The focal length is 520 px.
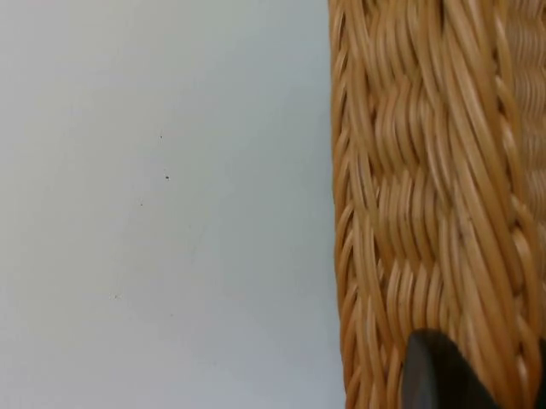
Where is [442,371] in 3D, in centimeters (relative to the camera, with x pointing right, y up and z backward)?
(3.0, -2.9, -9.5)

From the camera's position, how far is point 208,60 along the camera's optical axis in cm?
32.4

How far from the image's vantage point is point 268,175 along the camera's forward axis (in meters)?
0.336

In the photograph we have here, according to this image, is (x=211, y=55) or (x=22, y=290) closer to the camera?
(x=22, y=290)

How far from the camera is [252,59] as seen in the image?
0.340 meters

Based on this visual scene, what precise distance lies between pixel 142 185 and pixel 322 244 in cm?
12.6

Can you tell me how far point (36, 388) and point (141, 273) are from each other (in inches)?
2.91

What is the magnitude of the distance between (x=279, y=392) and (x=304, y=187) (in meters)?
0.131

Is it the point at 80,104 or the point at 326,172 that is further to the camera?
the point at 326,172

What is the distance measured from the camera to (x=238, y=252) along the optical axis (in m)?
0.319

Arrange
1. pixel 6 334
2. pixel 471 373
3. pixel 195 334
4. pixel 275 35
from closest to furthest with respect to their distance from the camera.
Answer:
pixel 471 373 → pixel 6 334 → pixel 195 334 → pixel 275 35

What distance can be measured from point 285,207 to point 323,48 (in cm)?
12.0

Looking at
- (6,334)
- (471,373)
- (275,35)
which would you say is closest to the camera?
(471,373)

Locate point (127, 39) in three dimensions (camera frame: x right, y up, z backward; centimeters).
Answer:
(-8.4, 9.9, -30.0)

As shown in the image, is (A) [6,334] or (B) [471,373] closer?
(B) [471,373]

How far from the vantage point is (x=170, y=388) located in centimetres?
28.9

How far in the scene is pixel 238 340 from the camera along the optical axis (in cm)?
31.2

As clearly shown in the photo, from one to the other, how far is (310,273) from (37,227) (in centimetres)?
16.6

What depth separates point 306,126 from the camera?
1.167 feet

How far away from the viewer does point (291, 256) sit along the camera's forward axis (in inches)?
13.28

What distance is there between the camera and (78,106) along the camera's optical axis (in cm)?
28.2

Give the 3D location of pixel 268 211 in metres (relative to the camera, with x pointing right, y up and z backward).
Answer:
(-0.005, 0.001, -0.333)

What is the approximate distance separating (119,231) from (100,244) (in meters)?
0.013
